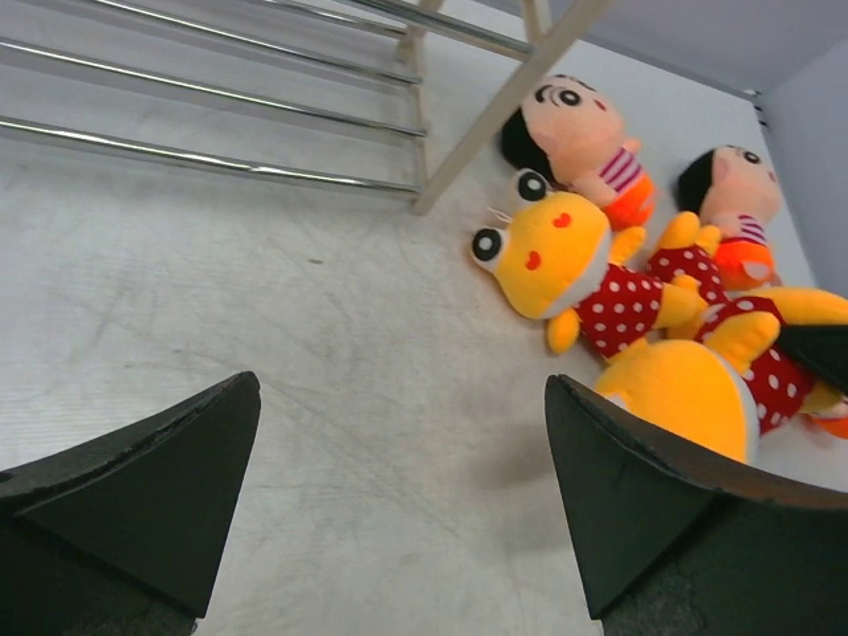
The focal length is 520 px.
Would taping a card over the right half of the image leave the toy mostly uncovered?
no

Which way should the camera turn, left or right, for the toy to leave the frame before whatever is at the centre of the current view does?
left

